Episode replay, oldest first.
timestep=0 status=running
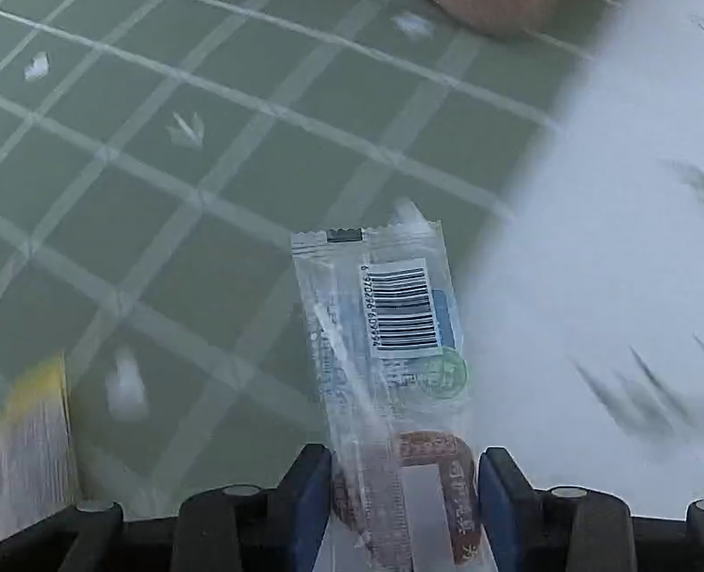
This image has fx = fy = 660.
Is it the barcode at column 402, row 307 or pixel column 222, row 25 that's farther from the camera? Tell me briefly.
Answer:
I'd go with pixel column 222, row 25.
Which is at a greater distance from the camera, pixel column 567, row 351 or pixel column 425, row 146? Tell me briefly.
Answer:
Farther: pixel column 425, row 146
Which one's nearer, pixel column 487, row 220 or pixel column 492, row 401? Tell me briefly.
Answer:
That would be pixel column 492, row 401.
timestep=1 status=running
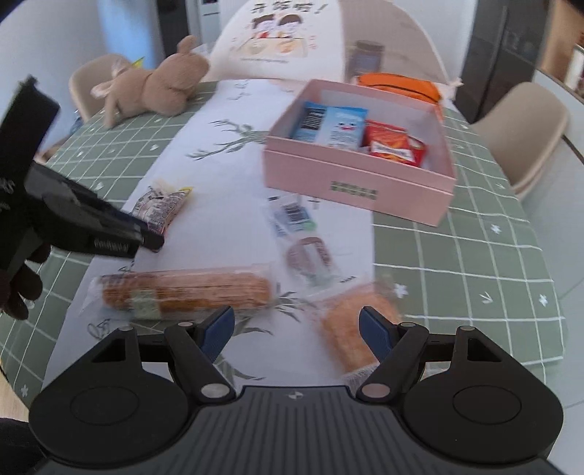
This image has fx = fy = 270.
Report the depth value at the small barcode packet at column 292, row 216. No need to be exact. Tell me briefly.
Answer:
0.28 m, roughly.
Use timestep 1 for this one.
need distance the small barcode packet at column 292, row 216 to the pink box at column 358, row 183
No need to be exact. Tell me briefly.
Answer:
I get 0.07 m.
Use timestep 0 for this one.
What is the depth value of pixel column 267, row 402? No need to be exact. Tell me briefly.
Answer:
The camera is 0.20 m from pixel column 267, row 402.
